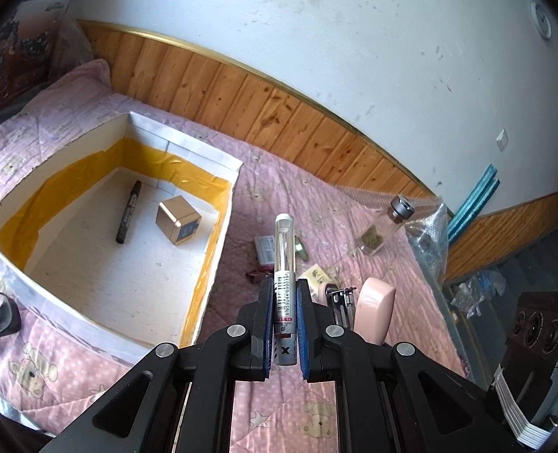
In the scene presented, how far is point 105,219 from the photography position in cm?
28.1

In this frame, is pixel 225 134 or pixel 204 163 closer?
pixel 204 163

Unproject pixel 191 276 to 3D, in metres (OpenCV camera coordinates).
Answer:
(-0.124, 0.071, 0.310)

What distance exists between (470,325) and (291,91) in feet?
5.97

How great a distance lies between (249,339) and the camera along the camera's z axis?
78mm

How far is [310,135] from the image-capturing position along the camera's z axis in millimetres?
722

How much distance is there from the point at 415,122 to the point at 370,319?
0.84 m

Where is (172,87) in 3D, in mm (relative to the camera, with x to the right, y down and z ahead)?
(-334, -432, 576)

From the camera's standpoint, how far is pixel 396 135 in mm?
721

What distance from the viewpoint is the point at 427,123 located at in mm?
680

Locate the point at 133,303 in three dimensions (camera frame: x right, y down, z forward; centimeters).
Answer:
(-17.9, 9.4, 23.4)

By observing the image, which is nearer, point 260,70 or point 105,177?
point 105,177

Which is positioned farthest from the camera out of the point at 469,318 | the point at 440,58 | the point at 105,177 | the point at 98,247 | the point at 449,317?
the point at 469,318

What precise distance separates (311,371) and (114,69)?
90.0 cm

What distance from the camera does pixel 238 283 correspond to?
0.34m

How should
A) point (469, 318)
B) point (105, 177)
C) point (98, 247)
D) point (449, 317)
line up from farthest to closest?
point (469, 318)
point (449, 317)
point (105, 177)
point (98, 247)

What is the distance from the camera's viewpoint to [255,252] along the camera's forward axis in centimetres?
41.2

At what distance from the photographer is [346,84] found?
0.61 meters

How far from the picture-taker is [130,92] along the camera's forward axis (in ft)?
1.83

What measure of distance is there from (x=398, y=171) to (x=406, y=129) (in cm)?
17.6

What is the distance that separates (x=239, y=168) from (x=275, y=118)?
406 millimetres

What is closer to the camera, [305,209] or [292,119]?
[305,209]

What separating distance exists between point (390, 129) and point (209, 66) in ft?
2.09
